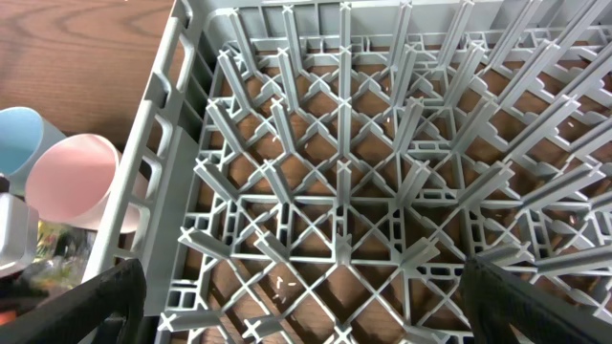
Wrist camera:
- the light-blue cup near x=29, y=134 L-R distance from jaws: left by 26.3 centimetres
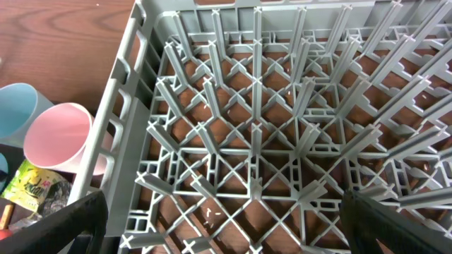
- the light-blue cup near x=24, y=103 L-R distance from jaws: left by 26.3 centimetres
